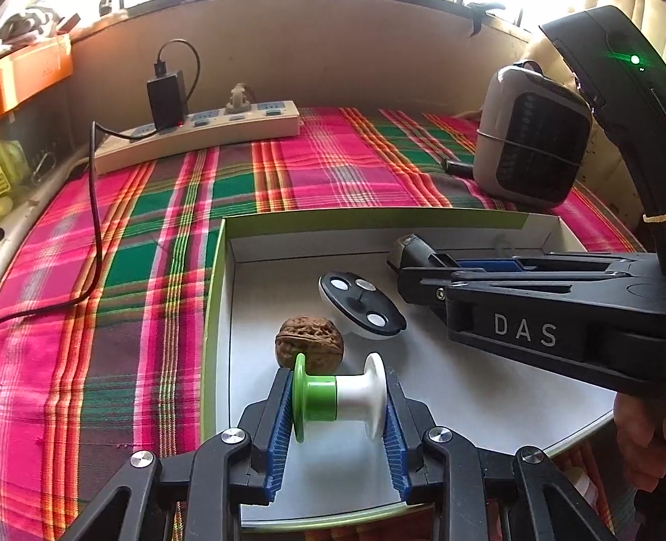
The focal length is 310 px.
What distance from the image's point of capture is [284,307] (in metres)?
0.162

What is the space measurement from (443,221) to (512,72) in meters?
0.162

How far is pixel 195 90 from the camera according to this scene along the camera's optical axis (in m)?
0.396

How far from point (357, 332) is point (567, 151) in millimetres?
264

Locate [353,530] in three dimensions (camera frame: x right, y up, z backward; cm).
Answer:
(0.8, -10.1, -9.0)

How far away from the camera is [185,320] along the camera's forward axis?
0.507 feet

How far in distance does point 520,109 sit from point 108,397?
34.6 centimetres

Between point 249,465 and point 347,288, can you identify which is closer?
point 249,465

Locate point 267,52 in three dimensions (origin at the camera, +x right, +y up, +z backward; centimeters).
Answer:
(-10.0, 33.8, -38.2)

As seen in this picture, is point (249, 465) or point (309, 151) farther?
point (309, 151)

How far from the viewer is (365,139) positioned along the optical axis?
1.106 ft

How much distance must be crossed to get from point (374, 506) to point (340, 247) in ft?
0.458

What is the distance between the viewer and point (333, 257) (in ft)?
0.617

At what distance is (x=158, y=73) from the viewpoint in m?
0.262

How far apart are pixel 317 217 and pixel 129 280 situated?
0.423ft

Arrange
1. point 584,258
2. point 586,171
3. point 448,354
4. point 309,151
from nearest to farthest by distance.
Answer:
point 584,258 < point 448,354 < point 309,151 < point 586,171

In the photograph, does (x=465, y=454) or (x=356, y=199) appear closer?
(x=465, y=454)

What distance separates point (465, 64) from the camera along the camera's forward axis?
0.422 meters

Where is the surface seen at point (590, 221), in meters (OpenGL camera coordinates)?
(0.315, 0.070, -0.280)

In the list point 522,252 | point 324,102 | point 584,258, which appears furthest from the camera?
point 324,102

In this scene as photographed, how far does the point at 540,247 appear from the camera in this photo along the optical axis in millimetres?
213

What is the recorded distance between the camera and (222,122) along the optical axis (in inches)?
11.91

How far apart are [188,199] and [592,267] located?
0.901ft
